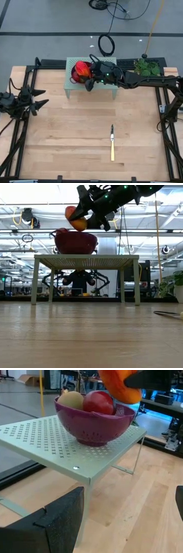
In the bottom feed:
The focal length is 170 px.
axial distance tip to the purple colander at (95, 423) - 15.7 centimetres.
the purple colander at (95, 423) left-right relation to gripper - Left.
